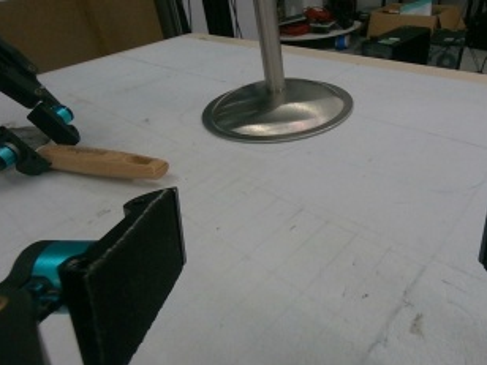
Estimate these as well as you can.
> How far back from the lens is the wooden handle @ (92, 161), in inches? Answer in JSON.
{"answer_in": 10.0}
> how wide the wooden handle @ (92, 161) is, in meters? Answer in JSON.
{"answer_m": 0.019}
